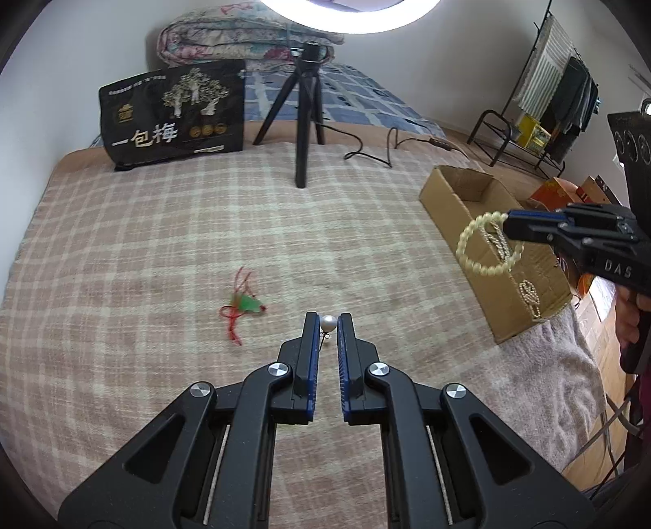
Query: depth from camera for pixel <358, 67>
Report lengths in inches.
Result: It's roughly 49.4 in from the lens.
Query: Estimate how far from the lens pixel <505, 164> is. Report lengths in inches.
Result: It's 64.5 in away.
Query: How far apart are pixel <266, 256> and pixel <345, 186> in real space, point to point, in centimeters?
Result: The distance is about 16.6 cm.
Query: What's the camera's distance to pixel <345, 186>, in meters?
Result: Somewhere near 0.347 m.
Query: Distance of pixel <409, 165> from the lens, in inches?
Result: I'd say 16.9 in.
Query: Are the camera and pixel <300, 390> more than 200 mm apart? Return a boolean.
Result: False
